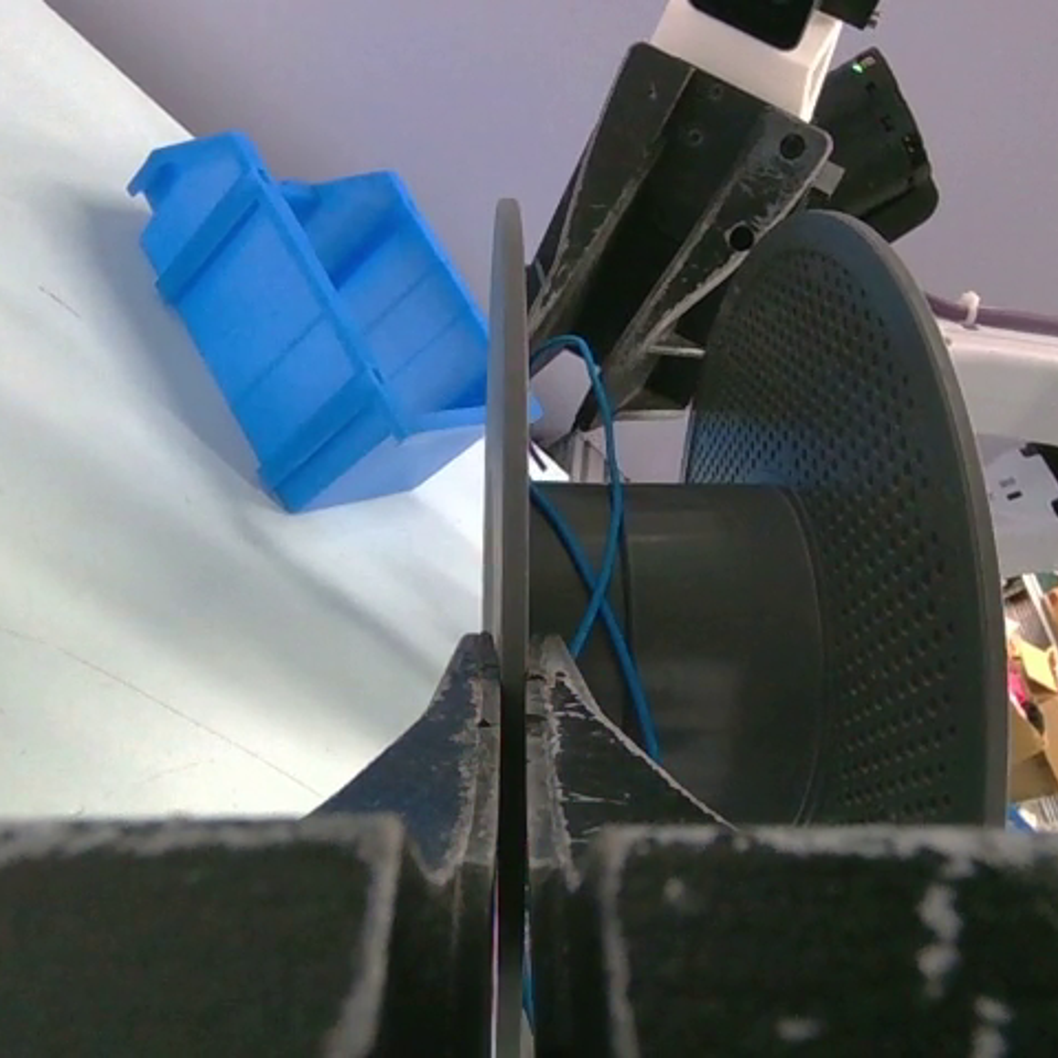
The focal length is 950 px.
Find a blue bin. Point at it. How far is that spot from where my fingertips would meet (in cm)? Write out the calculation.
Where the fingertips would meet: at (519, 652), depth ≈ 14.9 cm
Blue bin: at (311, 287), depth ≈ 52.4 cm
Ahead = object depth − fingertip depth = 52.4 − 14.9 = 37.5 cm
Right of the fingertips ≈ -11.9 cm
Down from the fingertips ≈ -15.3 cm
Total distance = √(ahead² + right² + down²) = √(37.5² + (-11.9)² + (-15.3)²) = 42.2 cm
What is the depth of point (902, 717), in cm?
14.7
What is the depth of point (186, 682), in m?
0.459
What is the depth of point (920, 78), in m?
0.689
